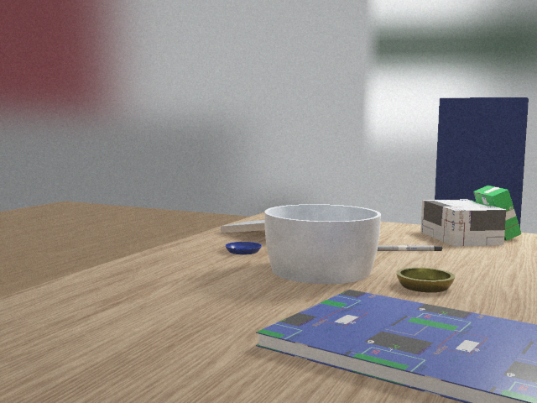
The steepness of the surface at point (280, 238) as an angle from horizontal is 86 deg.
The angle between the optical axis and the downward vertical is 82 deg.
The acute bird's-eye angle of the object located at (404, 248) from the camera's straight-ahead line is 88 deg.
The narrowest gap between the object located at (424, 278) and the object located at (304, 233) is 3.3 cm.
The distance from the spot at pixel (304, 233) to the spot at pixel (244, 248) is 17.4 cm.
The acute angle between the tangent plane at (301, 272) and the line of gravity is 14 deg.
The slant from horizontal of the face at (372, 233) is 87 deg.
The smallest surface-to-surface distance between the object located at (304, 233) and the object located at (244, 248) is 5.7 cm.
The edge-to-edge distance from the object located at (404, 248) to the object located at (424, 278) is 15.5 cm.
